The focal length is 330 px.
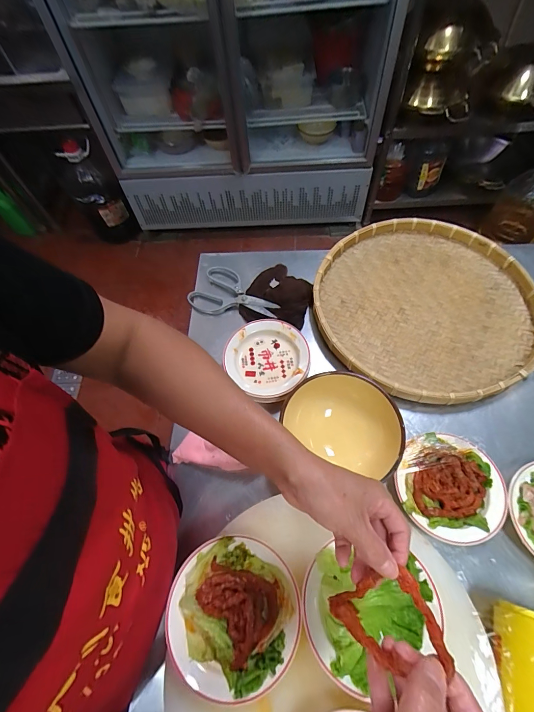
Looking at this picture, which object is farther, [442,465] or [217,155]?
[217,155]

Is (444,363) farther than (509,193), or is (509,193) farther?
(509,193)

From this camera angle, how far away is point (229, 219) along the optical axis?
1.551m

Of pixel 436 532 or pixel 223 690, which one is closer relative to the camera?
pixel 223 690

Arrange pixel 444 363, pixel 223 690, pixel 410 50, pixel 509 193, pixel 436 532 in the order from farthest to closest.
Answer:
pixel 509 193, pixel 410 50, pixel 444 363, pixel 436 532, pixel 223 690

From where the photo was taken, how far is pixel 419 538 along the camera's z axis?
1.422 feet

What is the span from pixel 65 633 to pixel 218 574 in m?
0.225

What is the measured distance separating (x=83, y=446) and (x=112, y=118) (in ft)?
3.724

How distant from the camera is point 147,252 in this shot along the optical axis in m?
1.640

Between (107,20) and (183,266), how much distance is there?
45.10 inches

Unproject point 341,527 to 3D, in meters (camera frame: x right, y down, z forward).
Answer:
(0.065, 0.150, 0.288)

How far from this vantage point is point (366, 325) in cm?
66.3

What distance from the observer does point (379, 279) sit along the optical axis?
2.332 ft

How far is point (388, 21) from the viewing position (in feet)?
3.430

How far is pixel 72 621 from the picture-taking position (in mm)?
214

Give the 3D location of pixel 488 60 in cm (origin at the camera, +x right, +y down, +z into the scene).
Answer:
(72.5, -96.7, 107.9)

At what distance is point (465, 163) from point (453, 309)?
121.6 centimetres

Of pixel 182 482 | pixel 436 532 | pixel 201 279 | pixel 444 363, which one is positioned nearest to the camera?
pixel 436 532

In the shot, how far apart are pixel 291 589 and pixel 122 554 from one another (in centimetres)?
22.6

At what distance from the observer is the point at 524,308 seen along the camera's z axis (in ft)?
2.099

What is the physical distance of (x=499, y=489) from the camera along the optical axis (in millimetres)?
487

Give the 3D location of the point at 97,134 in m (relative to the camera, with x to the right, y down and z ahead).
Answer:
(-0.525, -0.685, 1.019)

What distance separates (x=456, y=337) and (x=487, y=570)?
38.2 cm
